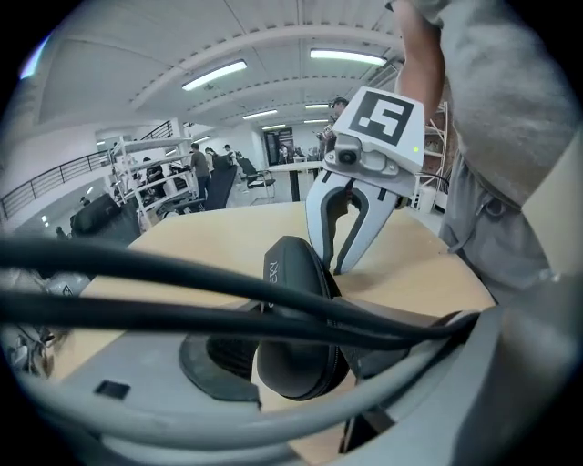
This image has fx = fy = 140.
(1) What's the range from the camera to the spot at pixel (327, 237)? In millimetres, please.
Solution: 144 millimetres
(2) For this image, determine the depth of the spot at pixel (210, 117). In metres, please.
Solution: 3.424 metres
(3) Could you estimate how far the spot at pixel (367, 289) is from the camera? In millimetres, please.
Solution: 162 millimetres
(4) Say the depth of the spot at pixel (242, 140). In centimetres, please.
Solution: 496.9 centimetres
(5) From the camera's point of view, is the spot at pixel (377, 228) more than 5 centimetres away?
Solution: Yes
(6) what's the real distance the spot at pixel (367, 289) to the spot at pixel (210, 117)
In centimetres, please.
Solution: 592.3 centimetres
